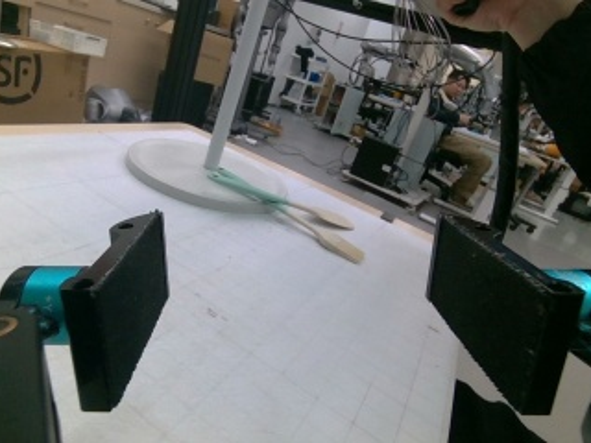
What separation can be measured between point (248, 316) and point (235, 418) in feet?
0.296

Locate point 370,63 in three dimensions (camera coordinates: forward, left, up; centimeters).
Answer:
(445.7, -80.4, 172.8)

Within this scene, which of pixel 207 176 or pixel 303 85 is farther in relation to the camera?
pixel 303 85

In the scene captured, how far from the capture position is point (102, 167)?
1.455 ft

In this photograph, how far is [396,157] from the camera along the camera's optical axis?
322.1cm

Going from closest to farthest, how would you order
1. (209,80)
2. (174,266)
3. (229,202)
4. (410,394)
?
(410,394) < (174,266) < (229,202) < (209,80)

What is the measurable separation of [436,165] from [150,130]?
3483mm

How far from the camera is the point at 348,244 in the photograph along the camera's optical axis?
474 mm

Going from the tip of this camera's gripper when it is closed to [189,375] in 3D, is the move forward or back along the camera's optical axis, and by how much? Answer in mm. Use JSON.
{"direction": "forward", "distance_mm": 109}

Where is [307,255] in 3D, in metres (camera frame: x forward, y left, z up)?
(0.420, -0.011, -0.035)

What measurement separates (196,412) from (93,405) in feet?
0.491

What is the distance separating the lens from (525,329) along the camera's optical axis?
0.250 feet

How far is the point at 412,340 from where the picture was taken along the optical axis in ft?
1.121

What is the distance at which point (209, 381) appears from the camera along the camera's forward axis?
0.225 meters

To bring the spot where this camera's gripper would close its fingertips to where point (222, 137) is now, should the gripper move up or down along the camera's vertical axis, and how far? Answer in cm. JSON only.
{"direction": "up", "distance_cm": 11.5}

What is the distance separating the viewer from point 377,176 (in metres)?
3.299

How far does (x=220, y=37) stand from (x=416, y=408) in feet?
10.368

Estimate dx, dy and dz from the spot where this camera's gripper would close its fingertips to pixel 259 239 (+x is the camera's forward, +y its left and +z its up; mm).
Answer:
(303, 38, -11)

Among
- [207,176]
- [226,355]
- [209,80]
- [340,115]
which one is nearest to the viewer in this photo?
[226,355]

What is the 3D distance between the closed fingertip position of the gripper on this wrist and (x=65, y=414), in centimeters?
14.6

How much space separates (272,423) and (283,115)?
4.606m

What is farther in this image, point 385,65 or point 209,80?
point 385,65

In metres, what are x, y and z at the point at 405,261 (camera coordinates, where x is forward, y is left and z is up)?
(0.506, -0.133, -0.049)

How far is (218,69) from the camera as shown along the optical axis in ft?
10.202

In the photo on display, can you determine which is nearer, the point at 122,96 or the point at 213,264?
the point at 213,264

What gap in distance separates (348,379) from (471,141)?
351.6 centimetres

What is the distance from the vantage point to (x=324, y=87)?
4.559 m
